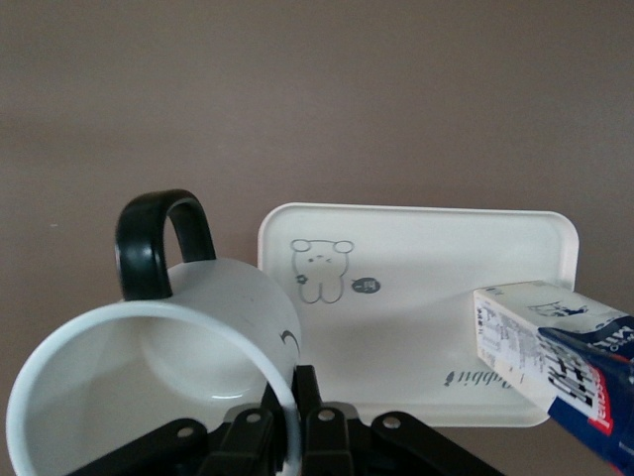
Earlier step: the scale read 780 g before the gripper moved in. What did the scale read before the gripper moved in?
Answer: 780 g
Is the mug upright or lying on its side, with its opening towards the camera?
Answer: Opening towards the camera
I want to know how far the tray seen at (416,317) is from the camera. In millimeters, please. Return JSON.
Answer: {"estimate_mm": 379}
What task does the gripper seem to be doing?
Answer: Handling a mug by its rim
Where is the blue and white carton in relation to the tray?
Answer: The carton is resting over the right side of the tray.
